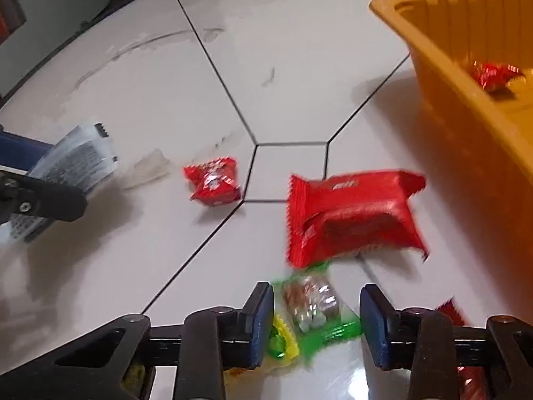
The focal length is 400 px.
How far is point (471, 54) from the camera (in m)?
0.251
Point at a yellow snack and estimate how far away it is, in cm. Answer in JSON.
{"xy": [281, 341], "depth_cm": 15.7}
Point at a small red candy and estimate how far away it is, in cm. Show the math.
Pixel: (213, 180)
Edge pixels: (191, 189), (237, 177)
Apparent size = √((237 − 191)² + (189 − 177)²) = 48 px
True size ≈ 2.6 cm
Depth = focal length × true size ÷ apparent size = 400 × 2.6 ÷ 48 = 21.7 cm
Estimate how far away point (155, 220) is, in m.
0.219
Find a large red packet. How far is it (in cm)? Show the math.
Pixel: (353, 213)
Edge pixels: (286, 222), (412, 215)
Apparent size = √((412 − 286)² + (222 − 215)²) = 126 px
True size ≈ 5.7 cm
Depth = focal length × true size ÷ apparent size = 400 × 5.7 ÷ 126 = 18.1 cm
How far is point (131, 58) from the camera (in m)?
0.353
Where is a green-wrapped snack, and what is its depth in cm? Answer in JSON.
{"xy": [313, 300], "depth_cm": 15.7}
